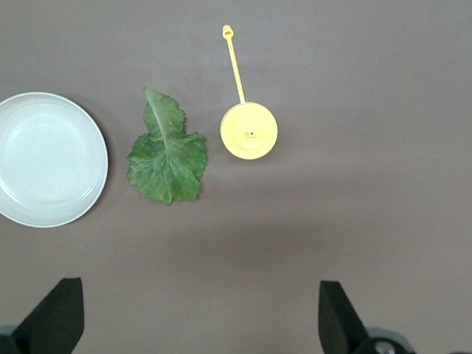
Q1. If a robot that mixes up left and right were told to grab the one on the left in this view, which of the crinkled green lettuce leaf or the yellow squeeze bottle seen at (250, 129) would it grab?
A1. the yellow squeeze bottle

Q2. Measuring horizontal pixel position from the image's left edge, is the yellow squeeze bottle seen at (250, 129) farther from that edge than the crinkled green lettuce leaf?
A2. yes

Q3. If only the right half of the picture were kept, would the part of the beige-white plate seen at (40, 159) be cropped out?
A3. yes

